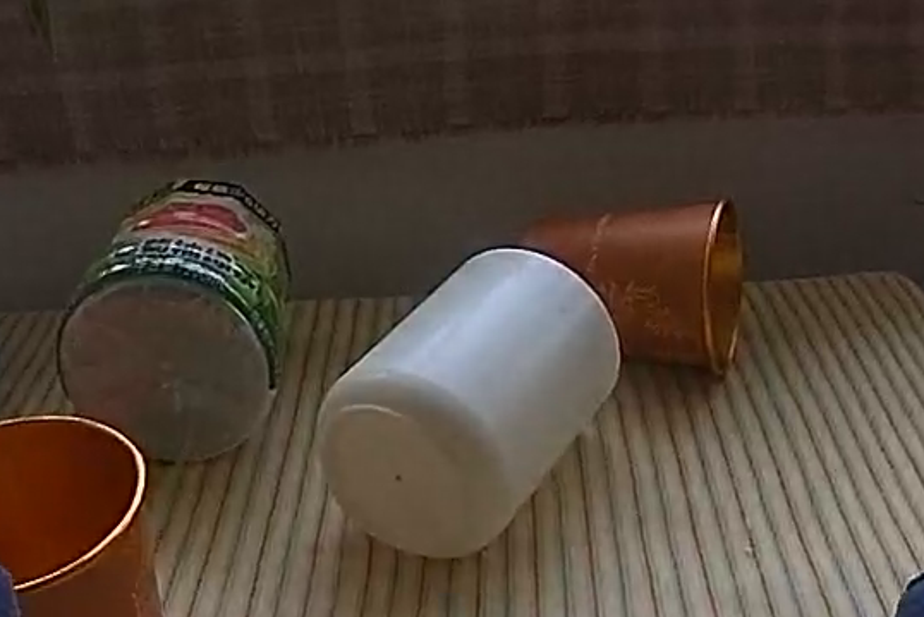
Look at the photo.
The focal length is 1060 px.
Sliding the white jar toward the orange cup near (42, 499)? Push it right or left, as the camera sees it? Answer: Left.
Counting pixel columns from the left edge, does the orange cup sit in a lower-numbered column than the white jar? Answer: Yes.
